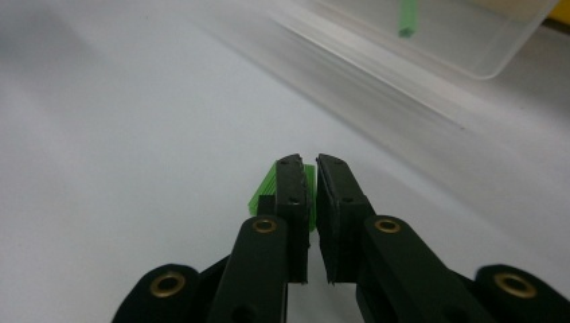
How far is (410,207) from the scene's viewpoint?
0.378 ft

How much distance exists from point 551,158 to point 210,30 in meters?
0.181

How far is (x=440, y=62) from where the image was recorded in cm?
14.5

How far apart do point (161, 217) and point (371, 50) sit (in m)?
0.132

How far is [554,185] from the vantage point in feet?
0.369

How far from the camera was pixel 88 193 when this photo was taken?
0.135m

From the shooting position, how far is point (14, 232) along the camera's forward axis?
13.0 cm

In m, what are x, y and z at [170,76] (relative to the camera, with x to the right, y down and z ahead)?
(-0.064, -0.047, 0.163)

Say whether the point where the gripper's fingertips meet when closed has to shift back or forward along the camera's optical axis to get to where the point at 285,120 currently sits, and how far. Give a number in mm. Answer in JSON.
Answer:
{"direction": "forward", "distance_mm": 28}

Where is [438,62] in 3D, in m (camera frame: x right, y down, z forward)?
(0.077, -0.049, 0.145)

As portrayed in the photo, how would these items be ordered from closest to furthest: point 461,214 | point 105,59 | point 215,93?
point 461,214, point 215,93, point 105,59

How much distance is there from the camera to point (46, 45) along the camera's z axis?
0.615 ft

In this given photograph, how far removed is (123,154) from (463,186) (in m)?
0.154

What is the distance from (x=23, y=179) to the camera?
0.143 metres

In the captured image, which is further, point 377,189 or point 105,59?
point 105,59

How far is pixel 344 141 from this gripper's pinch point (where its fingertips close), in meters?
0.031

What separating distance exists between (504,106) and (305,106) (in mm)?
89

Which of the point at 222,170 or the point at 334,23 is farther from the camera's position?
the point at 334,23

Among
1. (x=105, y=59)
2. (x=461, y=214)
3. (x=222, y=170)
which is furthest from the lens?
(x=105, y=59)

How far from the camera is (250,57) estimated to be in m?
0.162

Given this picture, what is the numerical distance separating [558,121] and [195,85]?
170 millimetres

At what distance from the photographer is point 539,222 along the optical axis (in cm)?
10.7

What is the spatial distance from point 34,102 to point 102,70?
4.1cm

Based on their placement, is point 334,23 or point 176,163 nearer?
point 176,163

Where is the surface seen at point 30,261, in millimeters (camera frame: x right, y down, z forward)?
(-108, 43, 123)

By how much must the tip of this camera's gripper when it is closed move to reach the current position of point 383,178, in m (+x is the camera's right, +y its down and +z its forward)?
(0.033, 0.001, 0.009)

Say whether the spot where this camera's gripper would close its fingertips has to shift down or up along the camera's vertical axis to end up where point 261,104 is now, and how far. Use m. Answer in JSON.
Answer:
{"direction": "up", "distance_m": 0.035}
